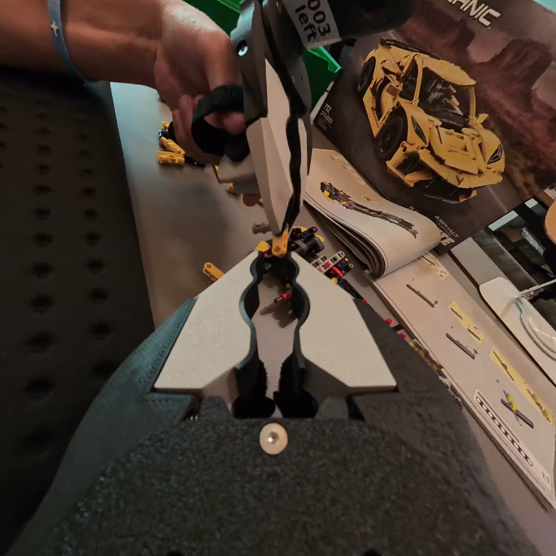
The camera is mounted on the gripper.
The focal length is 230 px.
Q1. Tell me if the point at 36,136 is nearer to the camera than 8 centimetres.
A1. no

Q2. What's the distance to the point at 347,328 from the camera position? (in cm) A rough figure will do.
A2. about 8 centimetres

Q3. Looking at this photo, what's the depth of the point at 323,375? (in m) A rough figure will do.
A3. about 0.07 metres

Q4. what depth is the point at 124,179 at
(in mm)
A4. about 199 millimetres

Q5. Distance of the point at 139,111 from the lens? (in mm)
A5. about 278 millimetres

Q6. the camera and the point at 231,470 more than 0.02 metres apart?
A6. yes

